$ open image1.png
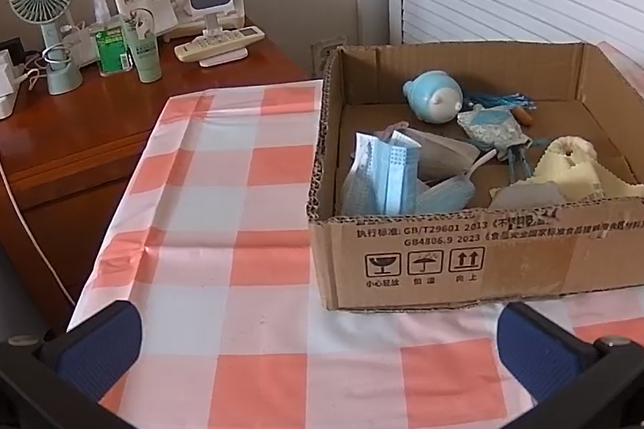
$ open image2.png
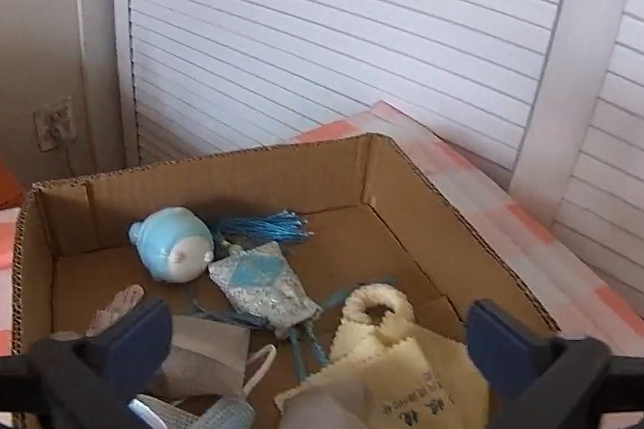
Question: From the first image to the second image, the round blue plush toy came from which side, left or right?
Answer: right

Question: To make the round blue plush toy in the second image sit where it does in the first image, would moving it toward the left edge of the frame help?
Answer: no

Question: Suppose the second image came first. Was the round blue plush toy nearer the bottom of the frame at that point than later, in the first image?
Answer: yes

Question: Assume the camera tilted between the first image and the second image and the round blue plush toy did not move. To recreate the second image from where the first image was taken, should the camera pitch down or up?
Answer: up

